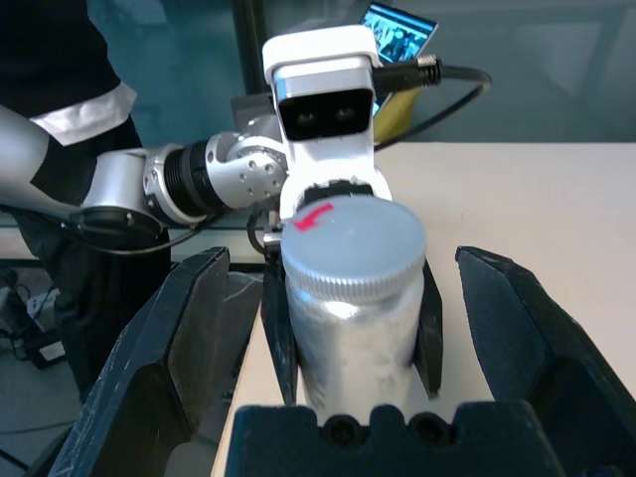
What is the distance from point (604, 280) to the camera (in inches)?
15.85

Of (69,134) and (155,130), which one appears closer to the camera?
(69,134)

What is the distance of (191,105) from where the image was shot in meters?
1.37

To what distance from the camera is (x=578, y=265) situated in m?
0.42

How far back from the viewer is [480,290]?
0.11 meters

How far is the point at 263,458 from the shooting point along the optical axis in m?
0.06

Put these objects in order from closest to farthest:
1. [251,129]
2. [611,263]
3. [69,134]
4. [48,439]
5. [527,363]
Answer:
[527,363]
[251,129]
[611,263]
[69,134]
[48,439]

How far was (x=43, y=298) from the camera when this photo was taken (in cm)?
132.8

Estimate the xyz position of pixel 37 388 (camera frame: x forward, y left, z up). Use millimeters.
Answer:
(1250, 884, -486)

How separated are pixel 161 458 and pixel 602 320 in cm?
41.7

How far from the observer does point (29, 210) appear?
0.31 metres

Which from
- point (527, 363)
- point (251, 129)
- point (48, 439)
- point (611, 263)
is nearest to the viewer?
point (527, 363)

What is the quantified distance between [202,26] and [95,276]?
0.86m

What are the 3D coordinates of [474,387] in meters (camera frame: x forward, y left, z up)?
(0.318, -0.134, -0.123)

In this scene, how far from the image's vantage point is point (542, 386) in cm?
7.9

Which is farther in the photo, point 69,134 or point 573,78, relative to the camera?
point 573,78

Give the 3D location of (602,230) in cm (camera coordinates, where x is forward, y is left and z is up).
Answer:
(47.0, -35.5, 0.9)

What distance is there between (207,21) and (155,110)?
0.37 m

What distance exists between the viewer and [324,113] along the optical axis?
0.19 meters

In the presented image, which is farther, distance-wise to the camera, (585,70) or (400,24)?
(585,70)

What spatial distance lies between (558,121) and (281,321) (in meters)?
1.38

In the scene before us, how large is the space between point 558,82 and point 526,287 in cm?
135.0

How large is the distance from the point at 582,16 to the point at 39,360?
1.91 meters
